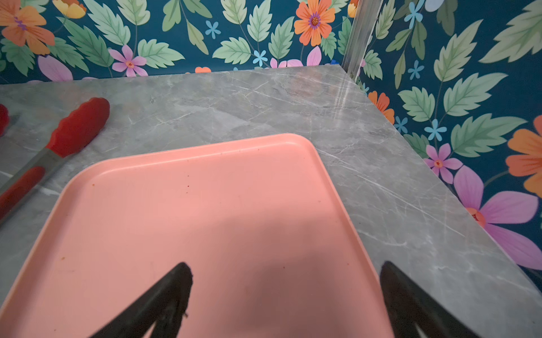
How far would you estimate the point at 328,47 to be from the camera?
0.426 m

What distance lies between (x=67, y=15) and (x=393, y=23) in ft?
1.804

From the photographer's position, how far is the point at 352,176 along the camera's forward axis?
0.774 feet

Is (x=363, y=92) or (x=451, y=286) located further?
(x=363, y=92)

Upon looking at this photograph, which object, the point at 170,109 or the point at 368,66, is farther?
the point at 368,66

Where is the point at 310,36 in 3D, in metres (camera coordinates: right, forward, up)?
(0.056, 0.403, 0.253)

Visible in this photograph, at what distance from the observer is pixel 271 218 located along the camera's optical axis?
192 millimetres

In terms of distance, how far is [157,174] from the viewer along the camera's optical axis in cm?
21.8

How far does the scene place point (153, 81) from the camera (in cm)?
34.4

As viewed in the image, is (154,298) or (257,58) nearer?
(154,298)

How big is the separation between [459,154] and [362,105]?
15.6cm

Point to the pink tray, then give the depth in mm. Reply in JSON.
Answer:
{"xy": [205, 205], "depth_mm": 197}

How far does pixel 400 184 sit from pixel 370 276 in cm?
12.1

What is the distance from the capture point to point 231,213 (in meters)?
0.193

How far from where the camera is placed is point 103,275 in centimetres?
15.5

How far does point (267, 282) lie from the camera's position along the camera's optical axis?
157 mm

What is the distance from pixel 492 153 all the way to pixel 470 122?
4.6cm

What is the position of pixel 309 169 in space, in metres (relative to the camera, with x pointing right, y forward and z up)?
(0.032, 0.234, -0.007)
